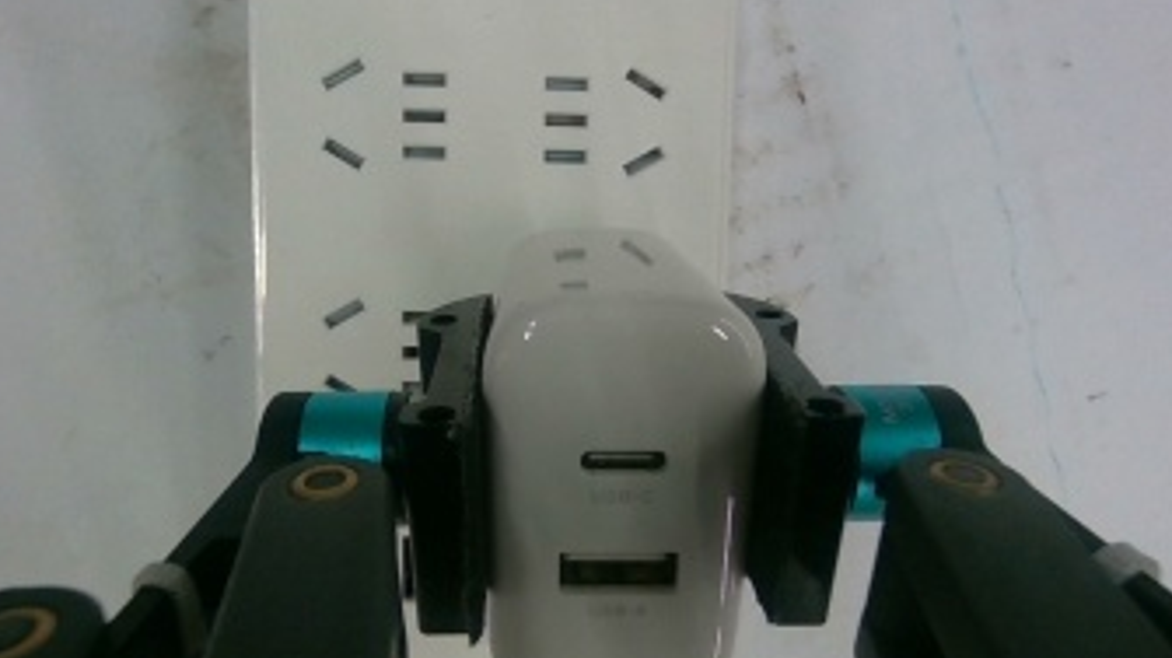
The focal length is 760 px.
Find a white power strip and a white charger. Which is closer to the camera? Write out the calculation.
White power strip: pixel (491, 113), depth: about 13.5 cm
White charger: pixel (624, 365), depth: about 8.8 cm
Compare the depths: 8.8 < 13.5
Answer: white charger
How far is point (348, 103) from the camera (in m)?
0.13
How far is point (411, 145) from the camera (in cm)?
13.5
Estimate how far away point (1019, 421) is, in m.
0.18
